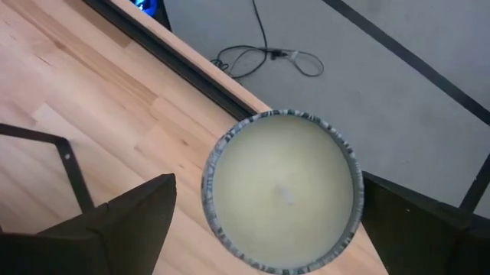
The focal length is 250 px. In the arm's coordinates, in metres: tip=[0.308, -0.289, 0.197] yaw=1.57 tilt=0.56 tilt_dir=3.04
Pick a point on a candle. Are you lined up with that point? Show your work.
Candle: pixel (283, 182)
Spot straight below the gripper: (266, 181)
Offset right in the image ≈ 0.004 m
Offset up in the image ≈ 0.000 m
Image right, in the arm's axes = (cos(yaw), sin(yaw)) = (cos(1.57), sin(1.57)) = (0.001, 1.000)
Image up, in the arm's axes = (-sin(yaw), cos(yaw)) = (-1.000, 0.001)
Move = offset right × image right + offset up × image up = 0.004 × (0.001, 1.000) + 0.000 × (-1.000, 0.001) = (0.000, 0.004) m
New position = tip + move = (0.308, -0.289) + (0.000, 0.004) = (0.308, -0.285) m
Length of the move = √(0.000² + 0.004²) = 0.004 m
Lined up (within 0.02 m)? 0.004 < 0.02, so yes
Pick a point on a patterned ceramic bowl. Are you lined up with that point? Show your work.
Patterned ceramic bowl: pixel (327, 258)
Spot straight below the gripper: (266, 181)
Offset right in the image ≈ 0.018 m
Offset up in the image ≈ -0.027 m
Image right, in the arm's axes = (cos(yaw), sin(yaw)) = (cos(1.57), sin(1.57)) = (0.001, 1.000)
Image up, in the arm's axes = (-sin(yaw), cos(yaw)) = (-1.000, 0.001)
Move = offset right × image right + offset up × image up = 0.018 × (0.001, 1.000) + (-0.027) × (-1.000, 0.001) = (0.027, 0.018) m
New position = tip + move = (0.308, -0.289) + (0.027, 0.018) = (0.335, -0.271) m
Length of the move = √(0.027² + 0.018²) = 0.032 m
Lined up (within 0.02 m)? 0.032 ≥ 0.02, so no
